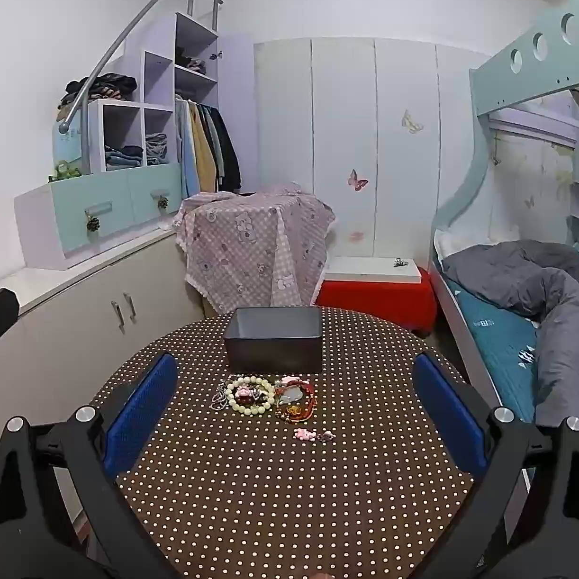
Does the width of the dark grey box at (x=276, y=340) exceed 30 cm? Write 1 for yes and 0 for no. 0
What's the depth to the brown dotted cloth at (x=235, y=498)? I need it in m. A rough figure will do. Approximately 0.23 m.
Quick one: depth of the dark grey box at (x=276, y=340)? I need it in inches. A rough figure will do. Roughly 16 in.
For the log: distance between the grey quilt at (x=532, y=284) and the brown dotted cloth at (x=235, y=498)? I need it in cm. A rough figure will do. Approximately 124 cm.
